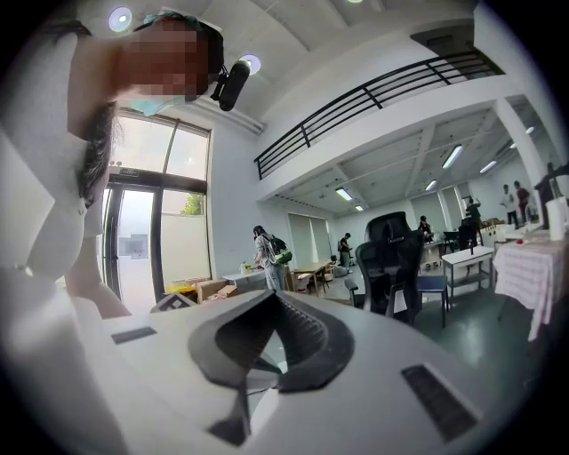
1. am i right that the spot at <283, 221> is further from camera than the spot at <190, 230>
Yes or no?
yes
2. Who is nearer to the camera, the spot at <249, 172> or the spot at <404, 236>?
spot at <404, 236>
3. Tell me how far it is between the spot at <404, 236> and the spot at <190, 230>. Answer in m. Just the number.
2.87
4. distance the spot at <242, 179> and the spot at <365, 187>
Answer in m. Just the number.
3.52
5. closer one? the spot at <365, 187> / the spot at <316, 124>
spot at <316, 124>
